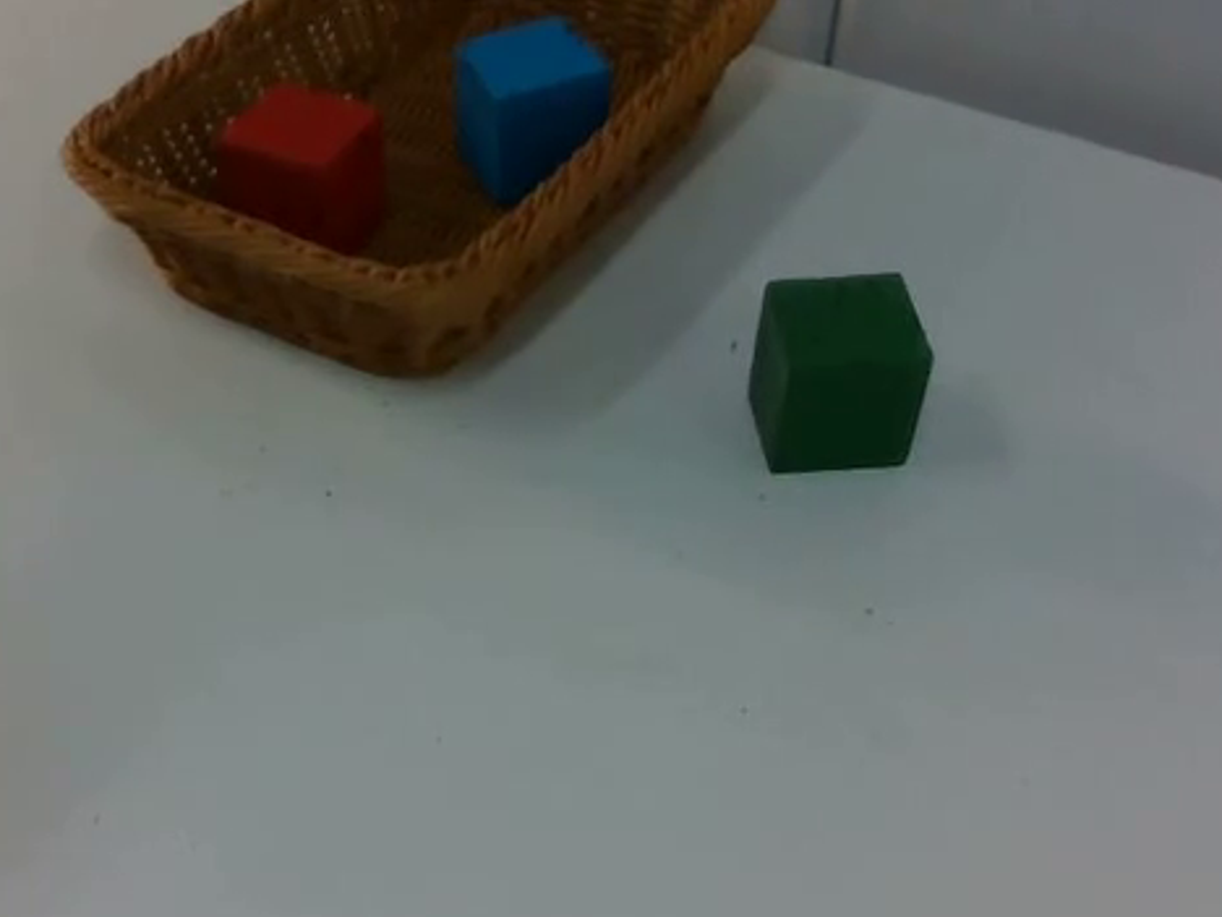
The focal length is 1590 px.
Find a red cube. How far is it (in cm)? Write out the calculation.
Pixel: (301, 158)
Edges: (222, 133), (386, 188)
Size in pixels = √((386 - 222)² + (188 - 133)²) = 173 px
Real size ≈ 7.0 cm
Depth = focal length × real size / size in pixels = 1590 × 7.0 / 173 = 64.3 cm
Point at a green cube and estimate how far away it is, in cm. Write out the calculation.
Pixel: (839, 372)
Edges: (835, 277), (846, 467)
Size in pixels = √((846 - 835)² + (467 - 277)²) = 190 px
Real size ≈ 6.7 cm
Depth = focal length × real size / size in pixels = 1590 × 6.7 / 190 = 56.1 cm
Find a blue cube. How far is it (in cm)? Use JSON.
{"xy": [533, 84], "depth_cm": 64.1}
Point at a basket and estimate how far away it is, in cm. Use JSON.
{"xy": [453, 262], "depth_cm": 55.8}
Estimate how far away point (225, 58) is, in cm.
67.6
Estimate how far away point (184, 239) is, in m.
0.60
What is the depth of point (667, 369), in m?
0.62
